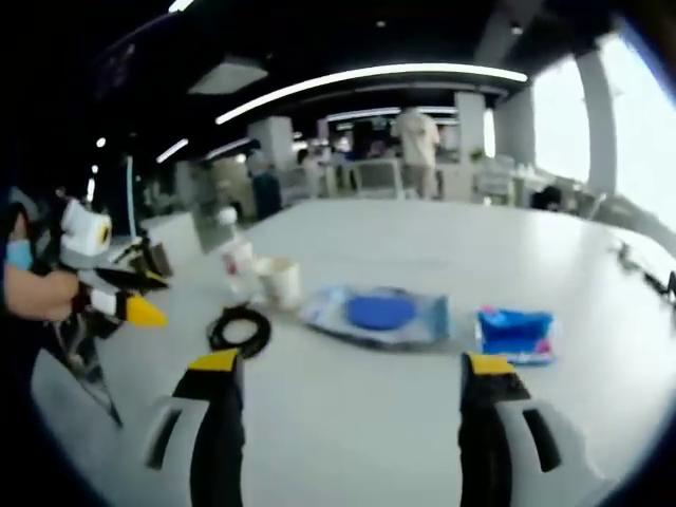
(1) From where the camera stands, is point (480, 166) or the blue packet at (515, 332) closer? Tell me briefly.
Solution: The blue packet at (515, 332), I think.
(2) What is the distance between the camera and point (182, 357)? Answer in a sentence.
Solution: I'd estimate 26.1 centimetres.
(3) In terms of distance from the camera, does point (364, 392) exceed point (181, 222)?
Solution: no
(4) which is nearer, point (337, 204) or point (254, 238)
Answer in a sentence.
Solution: It looks like point (254, 238) is nearer.
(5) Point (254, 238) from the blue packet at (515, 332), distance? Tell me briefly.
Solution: approx 76.4 centimetres
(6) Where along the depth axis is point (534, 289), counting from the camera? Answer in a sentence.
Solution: It's 32.2 centimetres away.
